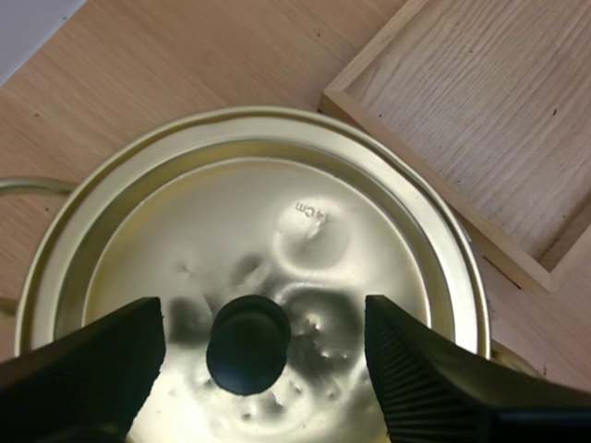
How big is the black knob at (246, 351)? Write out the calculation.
True span ~ 2.9 cm
Edge pixels: (238, 394), (259, 295)
Span in the image = sqrt((259 - 238)**2 + (394 - 295)**2) = 101 px
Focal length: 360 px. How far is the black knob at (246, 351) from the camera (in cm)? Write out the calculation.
Distance from the camera = focal length * true span / span in the image = 360 * 2.9 / 101 = 10.3 cm
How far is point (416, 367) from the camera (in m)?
0.077
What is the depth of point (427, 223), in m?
0.136
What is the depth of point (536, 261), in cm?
20.1
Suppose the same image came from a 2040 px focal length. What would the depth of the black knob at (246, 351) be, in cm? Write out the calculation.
Distance from the camera = focal length * true span / span in the image = 2040 * 2.9 / 101 = 58.6 cm
